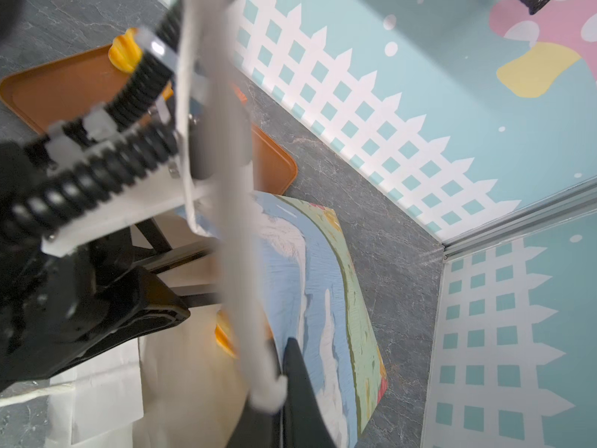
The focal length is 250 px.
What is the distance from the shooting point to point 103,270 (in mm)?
101

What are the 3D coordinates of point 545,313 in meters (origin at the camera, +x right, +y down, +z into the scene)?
(0.369, 0.124, 0.409)

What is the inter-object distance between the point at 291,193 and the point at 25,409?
1.314 ft

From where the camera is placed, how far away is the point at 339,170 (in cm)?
54.8

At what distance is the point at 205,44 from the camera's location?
0.221ft

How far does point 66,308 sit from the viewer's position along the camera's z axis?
3.24 inches

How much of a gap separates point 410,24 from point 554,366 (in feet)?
1.653

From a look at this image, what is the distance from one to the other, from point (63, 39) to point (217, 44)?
1.737 ft

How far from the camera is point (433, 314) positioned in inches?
19.90

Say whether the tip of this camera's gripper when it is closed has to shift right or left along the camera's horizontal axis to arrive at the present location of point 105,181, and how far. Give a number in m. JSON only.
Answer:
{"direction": "left", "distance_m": 0.038}

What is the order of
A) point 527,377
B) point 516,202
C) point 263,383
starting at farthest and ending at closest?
1. point 516,202
2. point 527,377
3. point 263,383

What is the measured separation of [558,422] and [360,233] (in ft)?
1.070

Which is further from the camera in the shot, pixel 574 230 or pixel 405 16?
pixel 574 230

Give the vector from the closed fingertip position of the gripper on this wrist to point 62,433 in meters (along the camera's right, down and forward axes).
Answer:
(-0.210, 0.134, 0.126)

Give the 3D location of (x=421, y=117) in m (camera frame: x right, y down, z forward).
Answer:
(0.232, -0.191, 0.487)

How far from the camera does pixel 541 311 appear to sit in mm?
416

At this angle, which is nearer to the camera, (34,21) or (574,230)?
(34,21)

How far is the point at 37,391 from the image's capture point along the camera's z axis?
226 mm

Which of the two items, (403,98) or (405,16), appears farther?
(403,98)

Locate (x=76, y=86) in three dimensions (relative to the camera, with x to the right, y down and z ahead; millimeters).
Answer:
(-338, -196, 349)

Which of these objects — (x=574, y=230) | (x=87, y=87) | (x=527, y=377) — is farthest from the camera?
(x=574, y=230)

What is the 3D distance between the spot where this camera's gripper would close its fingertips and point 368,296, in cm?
38.2

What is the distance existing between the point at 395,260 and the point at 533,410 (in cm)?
25.1

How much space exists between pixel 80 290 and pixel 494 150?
598mm

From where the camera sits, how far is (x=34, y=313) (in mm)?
86

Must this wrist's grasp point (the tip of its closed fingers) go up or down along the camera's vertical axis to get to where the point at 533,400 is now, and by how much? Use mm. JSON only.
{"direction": "down", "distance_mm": 169}

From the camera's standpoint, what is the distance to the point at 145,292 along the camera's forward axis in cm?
11.1
